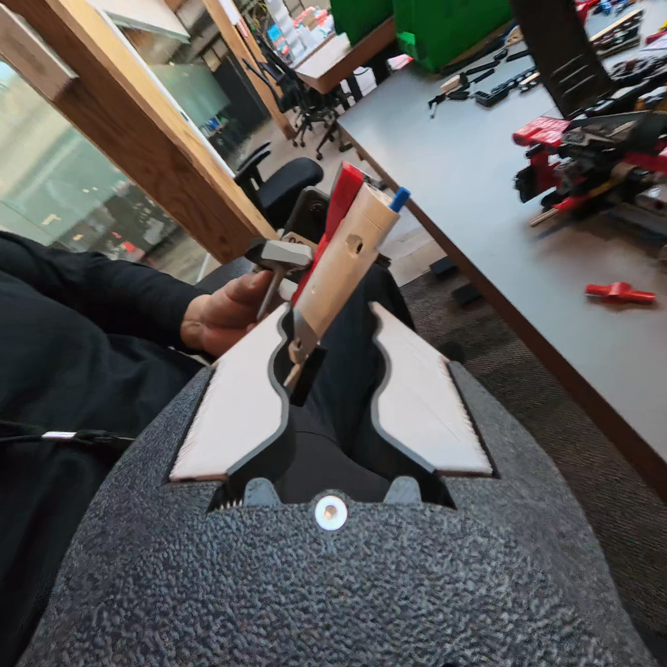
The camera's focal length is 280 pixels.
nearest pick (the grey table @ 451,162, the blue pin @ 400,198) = blue pin
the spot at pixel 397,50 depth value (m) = 0.623
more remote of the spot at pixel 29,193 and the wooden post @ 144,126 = spot at pixel 29,193
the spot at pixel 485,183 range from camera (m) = 0.240
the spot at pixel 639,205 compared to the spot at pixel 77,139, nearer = spot at pixel 639,205
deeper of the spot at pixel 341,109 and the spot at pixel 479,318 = spot at pixel 341,109
